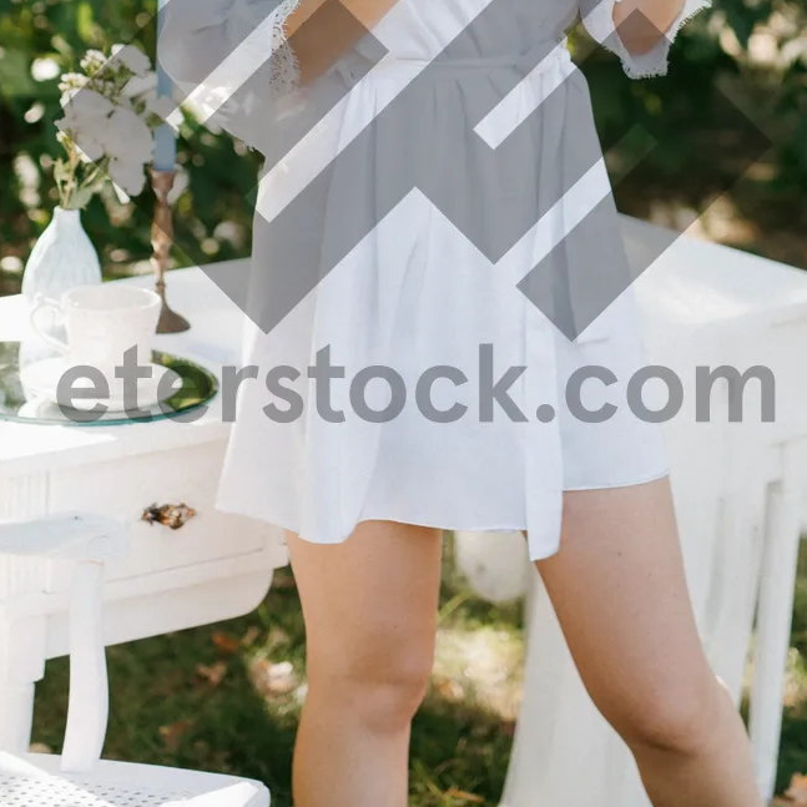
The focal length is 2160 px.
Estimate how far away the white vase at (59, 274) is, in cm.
287.9
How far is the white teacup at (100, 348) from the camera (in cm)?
281.4
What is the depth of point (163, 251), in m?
3.113
